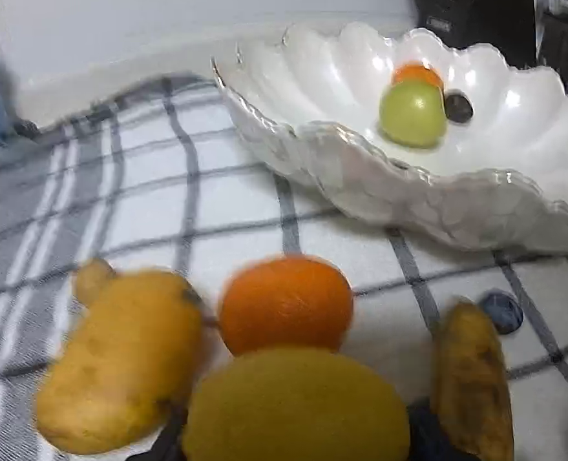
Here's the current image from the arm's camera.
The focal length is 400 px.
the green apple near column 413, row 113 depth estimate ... 24.3 cm
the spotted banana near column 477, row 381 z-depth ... 11.0 cm
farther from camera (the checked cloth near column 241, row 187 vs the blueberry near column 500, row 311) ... The checked cloth
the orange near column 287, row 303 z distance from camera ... 12.4 cm
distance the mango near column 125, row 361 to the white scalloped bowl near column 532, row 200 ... 14.6 cm
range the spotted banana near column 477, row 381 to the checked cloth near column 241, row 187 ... 17.5 cm
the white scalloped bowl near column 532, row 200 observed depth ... 12.1 cm
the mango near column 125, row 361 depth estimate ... 11.1 cm
